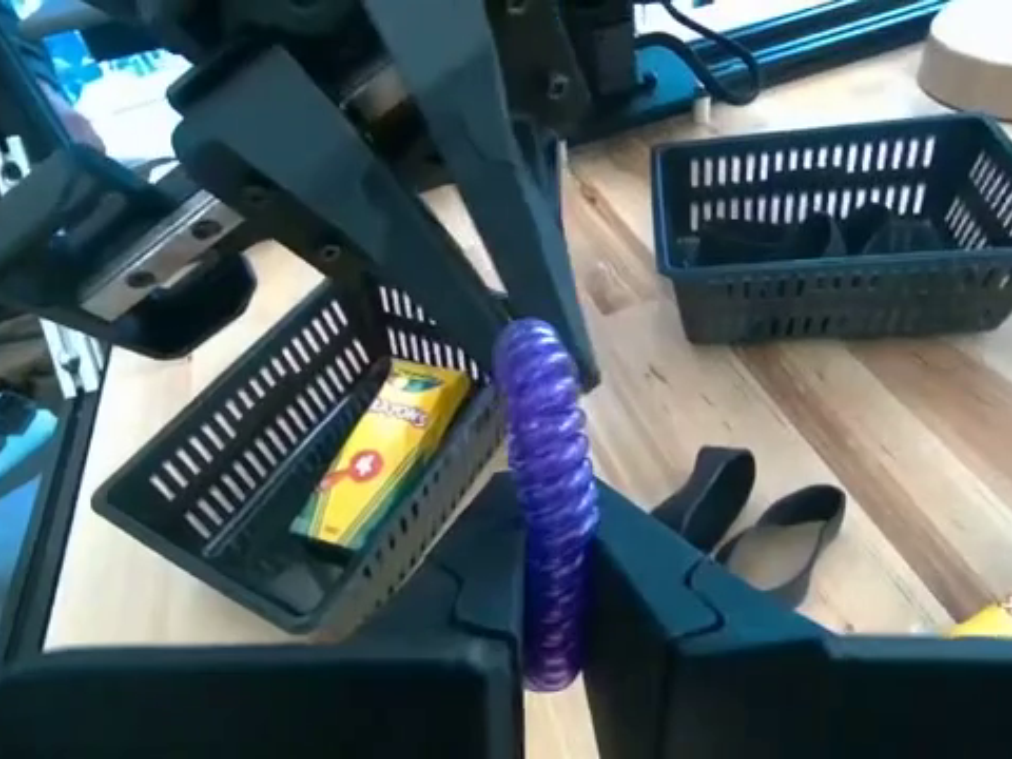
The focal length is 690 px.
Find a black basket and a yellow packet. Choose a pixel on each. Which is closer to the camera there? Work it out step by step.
Black basket: at (935, 171), depth ≈ 33.4 cm
Yellow packet: at (393, 441), depth ≈ 28.6 cm
Comparison: 28.6 < 33.4
Closer: yellow packet
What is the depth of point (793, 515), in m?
0.238
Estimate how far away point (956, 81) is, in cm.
42.2
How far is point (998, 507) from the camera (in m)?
0.239
